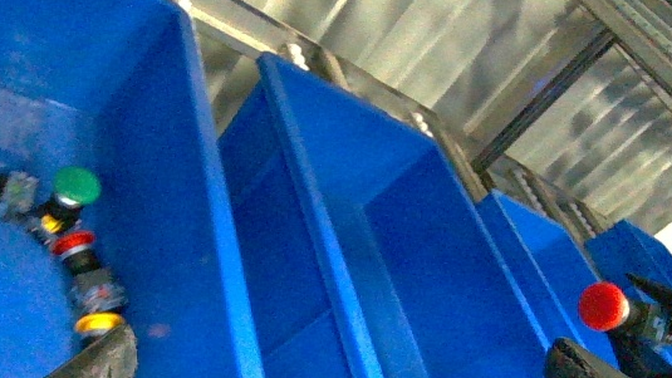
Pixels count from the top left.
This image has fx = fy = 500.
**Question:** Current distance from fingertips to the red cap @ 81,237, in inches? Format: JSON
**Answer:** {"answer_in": 14.9}

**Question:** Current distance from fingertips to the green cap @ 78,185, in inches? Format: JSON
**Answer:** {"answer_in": 15.0}

